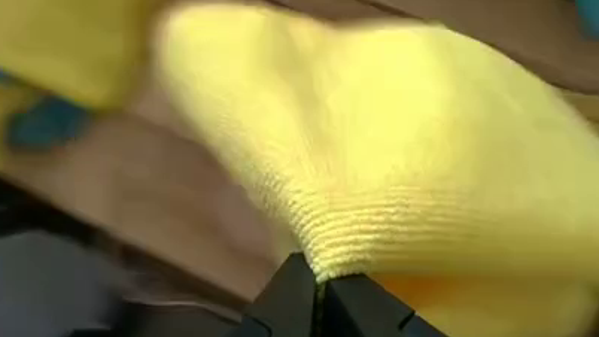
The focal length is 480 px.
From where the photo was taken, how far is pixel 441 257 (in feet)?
0.358

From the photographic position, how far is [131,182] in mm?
352

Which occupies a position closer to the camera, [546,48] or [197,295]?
[546,48]

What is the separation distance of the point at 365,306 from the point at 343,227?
2.4 centimetres

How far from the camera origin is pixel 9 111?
0.339 meters

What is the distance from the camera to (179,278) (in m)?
0.353

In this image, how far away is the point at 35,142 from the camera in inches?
14.22

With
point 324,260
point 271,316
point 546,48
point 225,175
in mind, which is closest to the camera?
point 271,316

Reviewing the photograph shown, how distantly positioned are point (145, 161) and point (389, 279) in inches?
10.94

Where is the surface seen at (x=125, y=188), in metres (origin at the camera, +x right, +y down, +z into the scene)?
(-0.130, 0.015, 0.353)

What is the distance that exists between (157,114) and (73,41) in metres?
0.073

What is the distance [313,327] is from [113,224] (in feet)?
1.047

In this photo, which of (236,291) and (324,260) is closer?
(324,260)

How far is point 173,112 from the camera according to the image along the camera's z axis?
0.341 meters

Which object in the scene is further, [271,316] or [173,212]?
[173,212]

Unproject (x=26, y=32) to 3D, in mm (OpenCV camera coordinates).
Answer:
(-178, -89, 307)

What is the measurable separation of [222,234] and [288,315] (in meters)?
0.278

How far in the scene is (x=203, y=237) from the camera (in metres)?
0.347

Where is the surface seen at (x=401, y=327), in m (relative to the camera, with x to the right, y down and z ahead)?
(0.015, 0.023, 0.070)

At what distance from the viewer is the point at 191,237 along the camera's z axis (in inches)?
13.72

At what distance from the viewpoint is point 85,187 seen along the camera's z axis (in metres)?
0.359

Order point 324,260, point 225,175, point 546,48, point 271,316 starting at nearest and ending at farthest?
point 271,316, point 324,260, point 546,48, point 225,175
